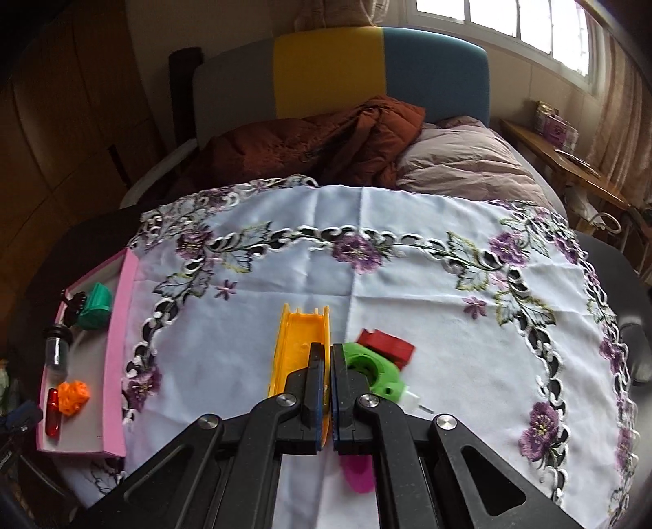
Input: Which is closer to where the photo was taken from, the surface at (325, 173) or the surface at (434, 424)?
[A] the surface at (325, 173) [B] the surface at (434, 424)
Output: B
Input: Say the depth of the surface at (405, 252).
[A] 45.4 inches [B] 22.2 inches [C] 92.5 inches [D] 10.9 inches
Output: D
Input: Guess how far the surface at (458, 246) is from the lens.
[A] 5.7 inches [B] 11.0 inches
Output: B
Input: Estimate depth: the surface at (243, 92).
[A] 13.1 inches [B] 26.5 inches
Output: B
